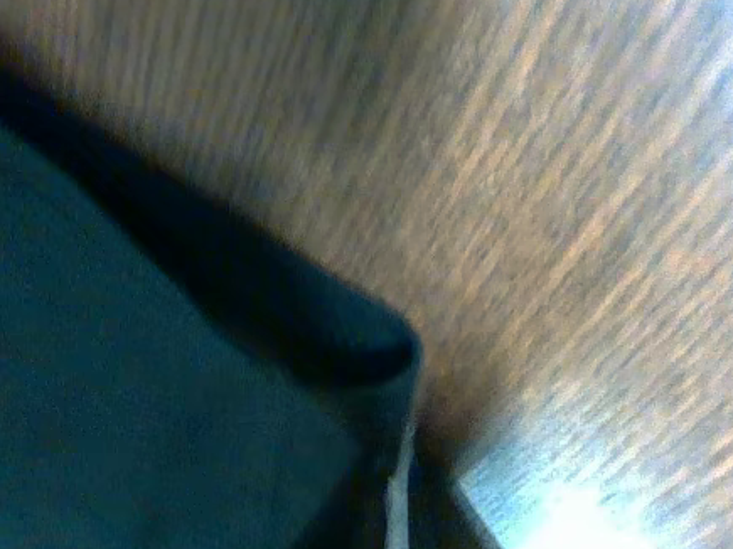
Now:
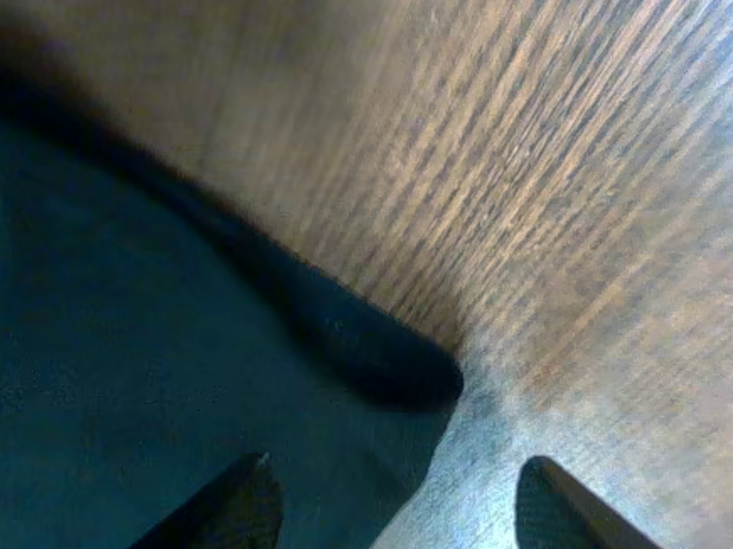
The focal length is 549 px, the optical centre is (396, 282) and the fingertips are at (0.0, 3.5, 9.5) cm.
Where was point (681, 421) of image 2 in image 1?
[692, 403]
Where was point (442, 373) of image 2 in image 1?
[395, 339]
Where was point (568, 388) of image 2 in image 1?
[547, 363]
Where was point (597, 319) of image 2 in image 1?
[577, 269]
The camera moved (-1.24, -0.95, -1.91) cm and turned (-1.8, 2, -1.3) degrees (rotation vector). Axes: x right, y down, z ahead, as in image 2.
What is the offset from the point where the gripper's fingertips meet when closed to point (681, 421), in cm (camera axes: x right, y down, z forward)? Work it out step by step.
Match in image 1: (692, 403)
Lens distortion: small
With the camera's turn undone = (692, 403) rotated by (1.8, -2, 1.3) degrees = (663, 389)
Shift in y = 389 - 421 = -32 px
Pixels from centre = 389 - 282 = 107 px
Depth = (focal length * move down - pixels from centre * move ahead) / shift = (549 * (-0.95) - 107 * (-1.91)) / (-32) = (-521.55 - (-204.37)) / (-32) = -317.18 / (-32) = 9.9 cm
Right of the camera = (x - centre x) * depth / focal length = (681 - 396) * 9.9 / 549 = 5.1 cm
Down from the camera = (y - centre y) * depth / focal length = (421 - 282) * 9.9 / 549 = 2.5 cm
Offset = (right, down, depth) - fingertips = (5.1, 2.5, 9.9) - (0.0, 3.5, 9.5) = (5.1, -1.0, 0.4) cm
Would closing now pinch that exact spot? no
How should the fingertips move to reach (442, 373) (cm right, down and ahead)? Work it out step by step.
Match in image 1: (395, 339)
Lens distortion: small
With the camera's turn undone = (395, 339) rotated by (1.8, -2, 1.3) degrees = (375, 321)
Shift in x = 375 - 442 = -67 px
Pixels from centre = 375 - 396 = -21 px
Depth = (focal length * move right - pixels from centre * move ahead) / shift = (549 * (-1.24) - (-21) * (-1.91)) / (-67) = (-680.76 - 40.11) / (-67) = -720.87 / (-67) = 10.8 cm
Right of the camera = (x - centre x) * depth / focal length = (442 - 396) * 10.8 / 549 = 0.9 cm
Down from the camera = (y - centre y) * depth / focal length = (373 - 282) * 10.8 / 549 = 1.8 cm
Offset = (right, down, depth) - fingertips = (0.9, 1.8, 10.8) - (0.0, 3.5, 9.5) = (0.9, -1.7, 1.3) cm
Would closing now pinch that exact spot? no
